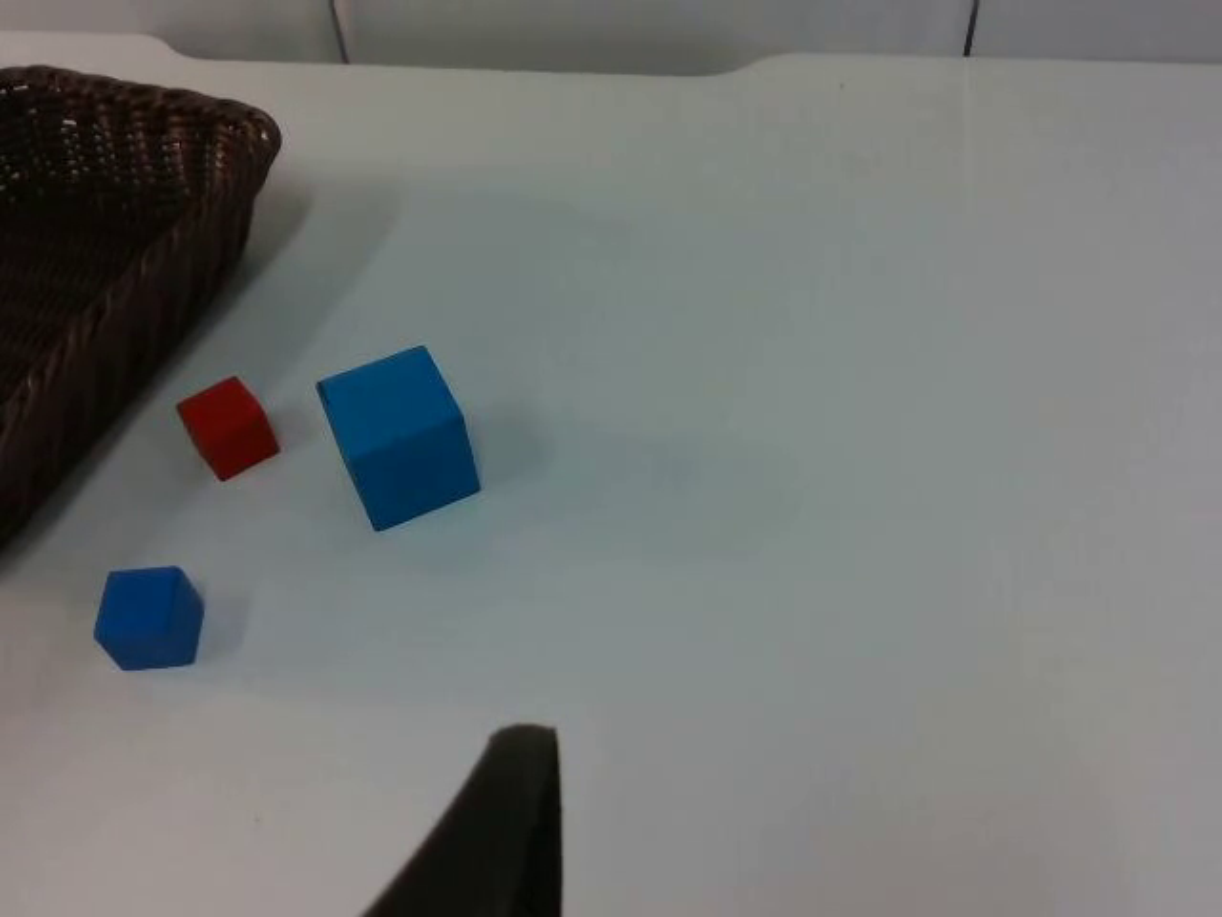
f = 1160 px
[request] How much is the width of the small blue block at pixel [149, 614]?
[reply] 0.039 metres
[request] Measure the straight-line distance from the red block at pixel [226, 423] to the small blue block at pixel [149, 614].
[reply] 0.100 metres
